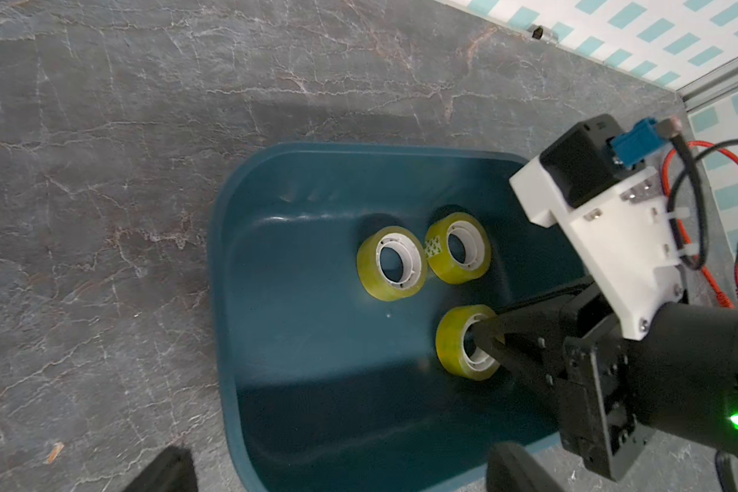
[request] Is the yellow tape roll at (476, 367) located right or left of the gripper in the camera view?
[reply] Right.
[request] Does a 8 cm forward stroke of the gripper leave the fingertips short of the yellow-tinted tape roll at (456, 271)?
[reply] Yes.
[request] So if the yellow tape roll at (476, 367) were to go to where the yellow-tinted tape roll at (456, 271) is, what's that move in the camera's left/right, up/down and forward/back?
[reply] Left by 0.9 cm / up by 6.0 cm / forward by 1.5 cm.
